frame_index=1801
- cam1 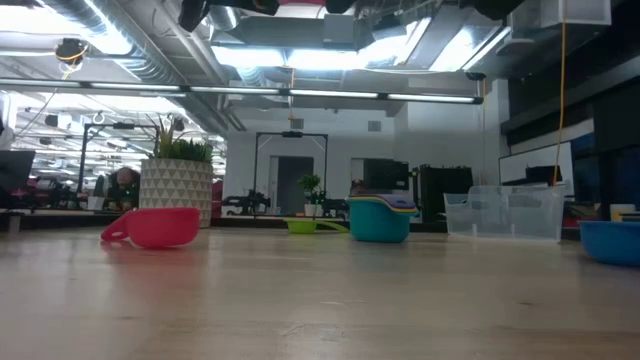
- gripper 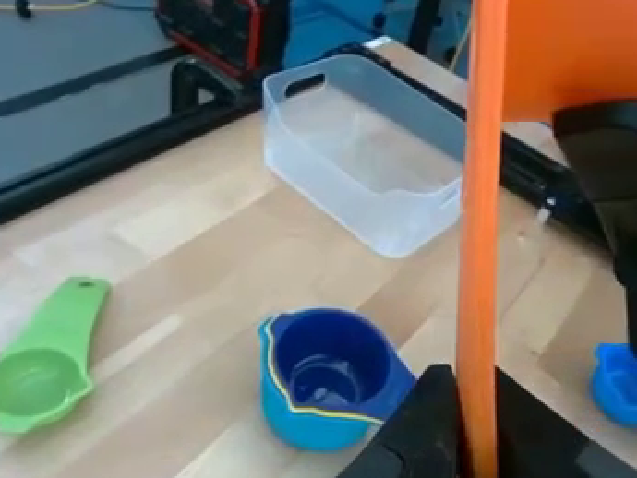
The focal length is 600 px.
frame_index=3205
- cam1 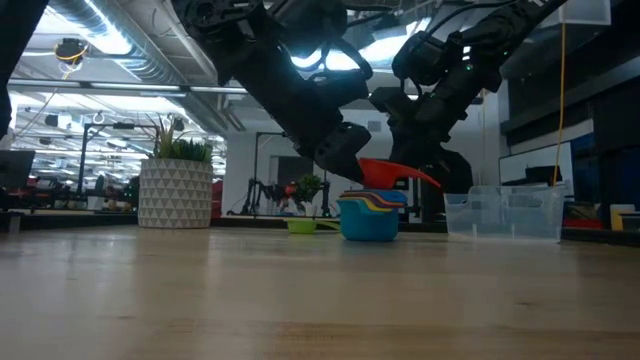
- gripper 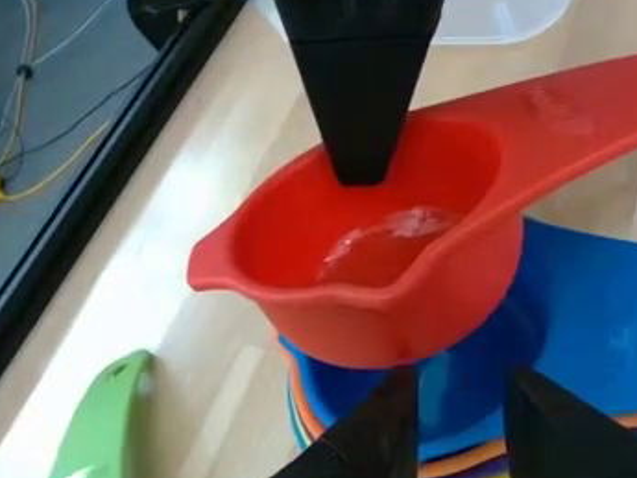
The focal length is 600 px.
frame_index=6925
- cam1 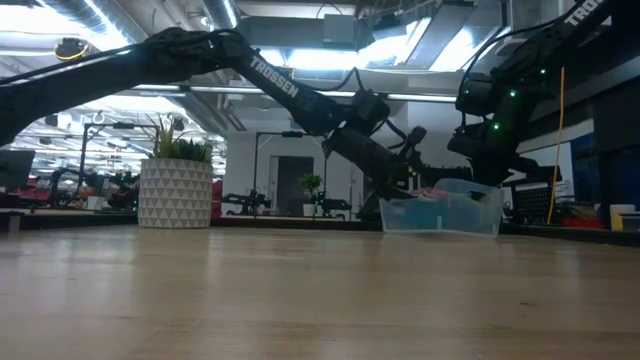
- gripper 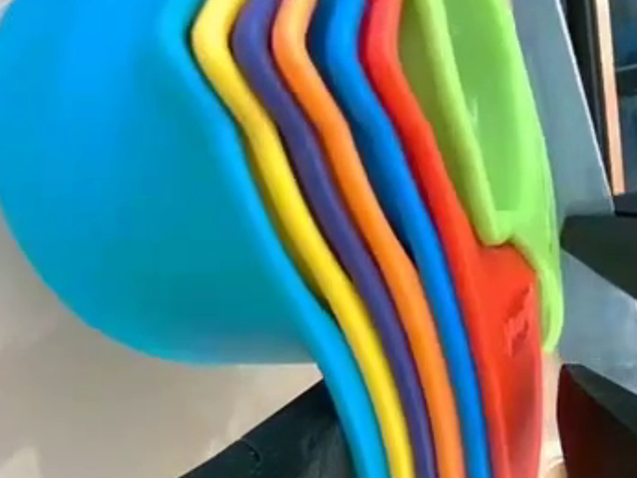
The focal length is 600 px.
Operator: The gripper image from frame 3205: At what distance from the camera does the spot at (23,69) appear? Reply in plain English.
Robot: Roughly 3489 millimeters.
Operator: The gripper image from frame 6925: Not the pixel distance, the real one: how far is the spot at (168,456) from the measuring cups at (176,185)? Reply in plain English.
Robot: Best guess: 98 millimeters.
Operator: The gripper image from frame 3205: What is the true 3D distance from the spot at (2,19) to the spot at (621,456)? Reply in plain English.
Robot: Somewhere around 4718 millimeters.
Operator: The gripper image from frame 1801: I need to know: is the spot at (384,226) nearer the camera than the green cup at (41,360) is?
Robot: nope
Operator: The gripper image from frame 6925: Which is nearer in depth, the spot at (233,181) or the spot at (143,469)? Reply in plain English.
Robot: Should be the spot at (233,181).
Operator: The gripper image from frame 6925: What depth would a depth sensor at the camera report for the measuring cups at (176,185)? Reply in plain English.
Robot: It's roughly 96 millimeters from the lens.
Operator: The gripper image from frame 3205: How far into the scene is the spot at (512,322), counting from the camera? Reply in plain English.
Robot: About 130 millimeters from the camera.
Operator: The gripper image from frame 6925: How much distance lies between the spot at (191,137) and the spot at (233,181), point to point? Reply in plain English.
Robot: They're about 12 millimeters apart.
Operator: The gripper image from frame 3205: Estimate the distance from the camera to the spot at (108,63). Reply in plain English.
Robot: It's about 2985 millimeters away.
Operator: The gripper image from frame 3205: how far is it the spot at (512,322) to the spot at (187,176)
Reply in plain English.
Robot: It comes to 253 millimeters.
